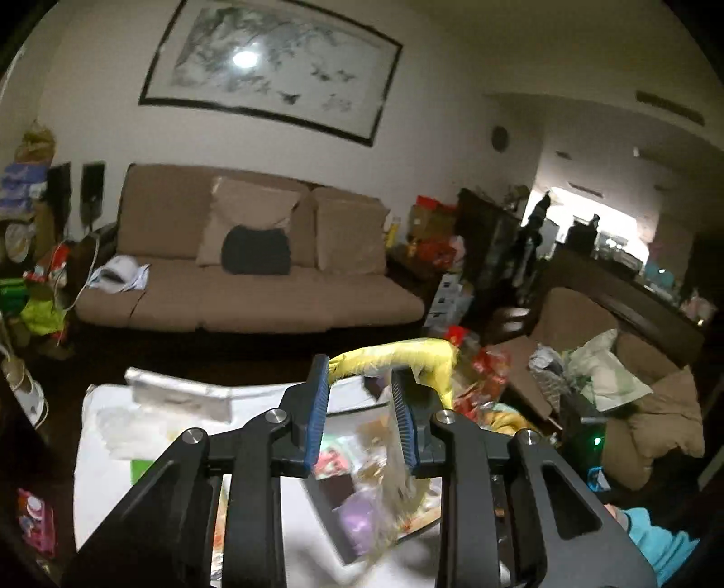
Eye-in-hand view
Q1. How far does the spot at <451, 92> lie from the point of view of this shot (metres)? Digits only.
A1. 1.95

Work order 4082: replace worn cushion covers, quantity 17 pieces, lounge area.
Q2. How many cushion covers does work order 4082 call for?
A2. The work order calls for 17 pieces.

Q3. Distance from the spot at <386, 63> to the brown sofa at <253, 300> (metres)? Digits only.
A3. 1.94

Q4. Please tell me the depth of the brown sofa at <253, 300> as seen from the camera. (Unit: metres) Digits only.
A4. 1.18

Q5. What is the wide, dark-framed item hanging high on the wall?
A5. It is a framed picture with a branch-like design.

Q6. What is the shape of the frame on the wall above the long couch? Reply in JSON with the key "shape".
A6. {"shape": "rectangle"}

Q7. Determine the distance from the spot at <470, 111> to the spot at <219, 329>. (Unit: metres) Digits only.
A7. 2.74

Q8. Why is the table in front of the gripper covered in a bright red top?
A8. It isn't red; the tabletop is white.

